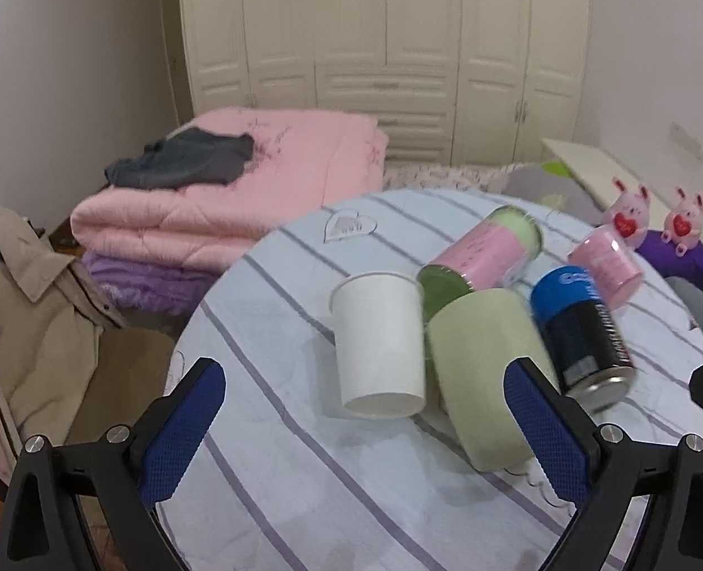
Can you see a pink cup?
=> yes
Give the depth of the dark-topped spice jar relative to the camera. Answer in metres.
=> I don't see a dark-topped spice jar.
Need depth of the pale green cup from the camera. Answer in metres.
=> 0.191 m
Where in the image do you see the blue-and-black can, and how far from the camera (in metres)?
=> (580,331), 0.203 m
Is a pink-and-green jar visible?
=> yes
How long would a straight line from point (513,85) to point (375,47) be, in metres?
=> 0.800 m
